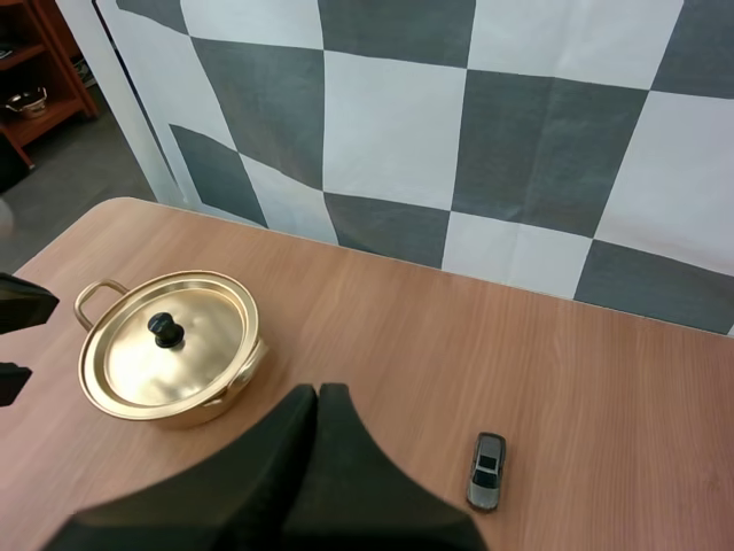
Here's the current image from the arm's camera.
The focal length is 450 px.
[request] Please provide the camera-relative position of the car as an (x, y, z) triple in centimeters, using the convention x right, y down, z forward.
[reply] (9.9, 16.8, 37.6)
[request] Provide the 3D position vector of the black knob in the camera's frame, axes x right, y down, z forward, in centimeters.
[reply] (-18.7, 5.0, 41.2)
